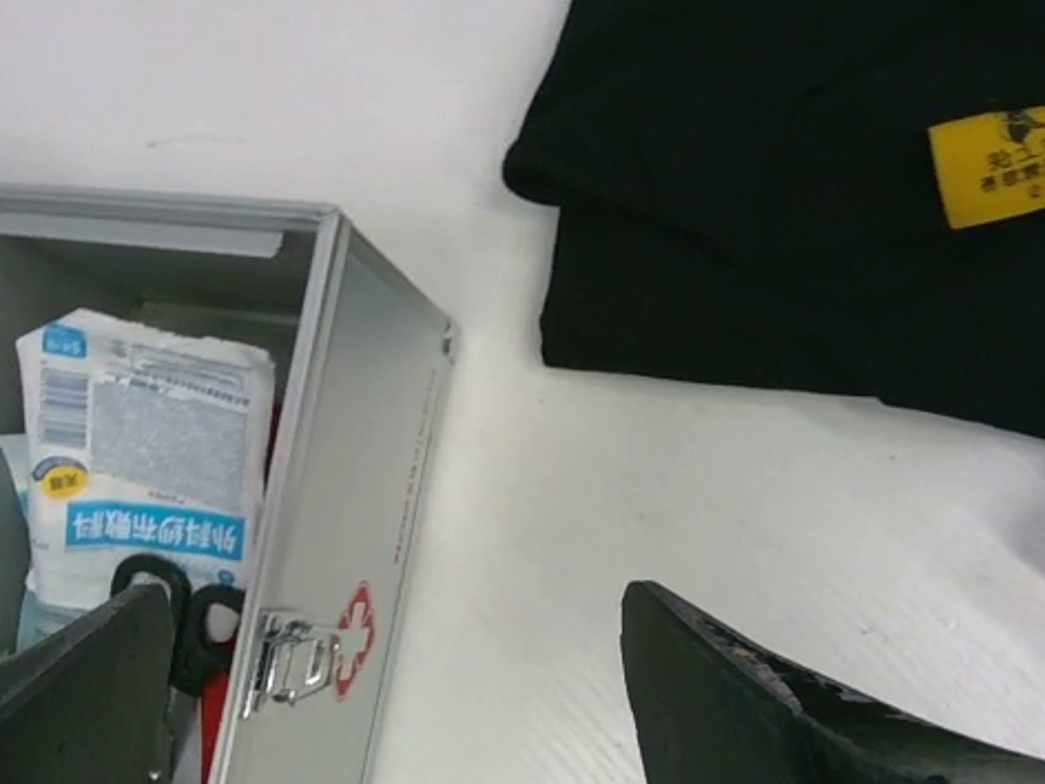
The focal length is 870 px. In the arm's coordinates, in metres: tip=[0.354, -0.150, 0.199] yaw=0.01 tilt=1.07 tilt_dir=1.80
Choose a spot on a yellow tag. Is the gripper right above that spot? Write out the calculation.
Yellow tag: at (1004, 164)
Spot straight below the gripper: (582, 610)
Error right in the picture ≈ 0.135 m
Error up in the picture ≈ 0.127 m
Picture right, in the arm's axes = (cos(yaw), sin(yaw)) = (cos(0.01), sin(0.01)) = (1.000, 0.010)
Picture up, in the arm's axes = (-sin(yaw), cos(yaw)) = (-0.010, 1.000)
Move = error right × picture right + error up × picture up = 0.135 × (1.000, 0.010) + 0.127 × (-0.010, 1.000) = (0.134, 0.128) m
New position = tip + move = (0.354, -0.150) + (0.134, 0.128) = (0.488, -0.022) m
Distance to move = √(0.134² + 0.128²) = 0.185 m
Lined up (within 0.02 m)? 0.185 ≥ 0.02, so no
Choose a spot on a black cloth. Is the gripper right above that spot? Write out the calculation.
Black cloth: at (729, 120)
Spot straight below the gripper: (582, 610)
Error right in the picture ≈ 0.062 m
Error up in the picture ≈ 0.158 m
Picture right, in the arm's axes = (cos(yaw), sin(yaw)) = (cos(0.01), sin(0.01)) = (1.000, 0.010)
Picture up, in the arm's axes = (-sin(yaw), cos(yaw)) = (-0.010, 1.000)
Move = error right × picture right + error up × picture up = 0.062 × (1.000, 0.010) + 0.158 × (-0.010, 1.000) = (0.060, 0.159) m
New position = tip + move = (0.354, -0.150) + (0.060, 0.159) = (0.414, 0.009) m
Distance to move = √(0.060² + 0.159²) = 0.170 m
Lined up (within 0.02 m)? 0.170 ≥ 0.02, so no
